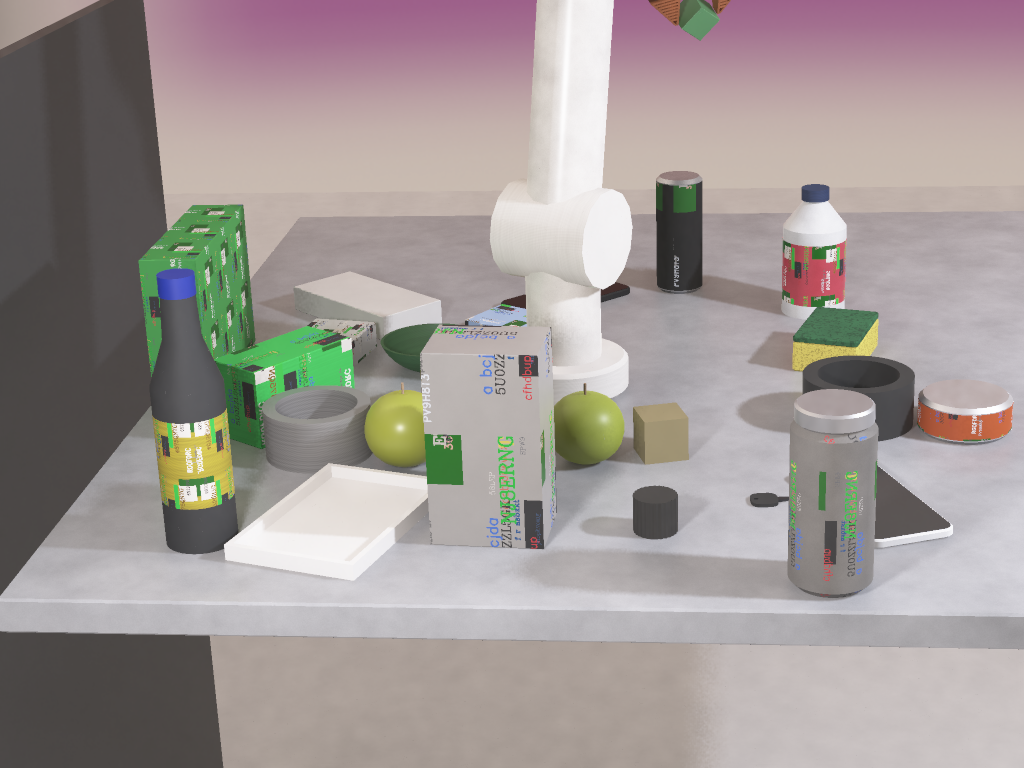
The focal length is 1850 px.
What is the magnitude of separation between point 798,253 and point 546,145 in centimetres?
38.5

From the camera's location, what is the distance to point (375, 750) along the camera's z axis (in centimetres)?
297.0

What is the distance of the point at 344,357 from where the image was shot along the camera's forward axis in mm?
1781

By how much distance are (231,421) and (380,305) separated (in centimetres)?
33.8

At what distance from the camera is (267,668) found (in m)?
3.238

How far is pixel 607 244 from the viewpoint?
1770mm

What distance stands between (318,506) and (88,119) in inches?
33.04

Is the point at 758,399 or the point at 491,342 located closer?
the point at 491,342

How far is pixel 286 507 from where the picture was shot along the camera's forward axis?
1576 mm

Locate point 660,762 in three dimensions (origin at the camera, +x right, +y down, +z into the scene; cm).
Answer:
(23.4, 59.6, 290.7)

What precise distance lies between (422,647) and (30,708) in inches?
51.57

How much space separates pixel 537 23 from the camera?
174.1 centimetres

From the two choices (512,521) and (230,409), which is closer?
(512,521)

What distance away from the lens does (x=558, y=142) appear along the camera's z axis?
174.2cm

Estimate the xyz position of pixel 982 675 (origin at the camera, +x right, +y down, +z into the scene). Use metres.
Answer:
(0.797, 0.494, 3.125)

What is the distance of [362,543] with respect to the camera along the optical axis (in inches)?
59.62

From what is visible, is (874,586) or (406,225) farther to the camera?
(406,225)
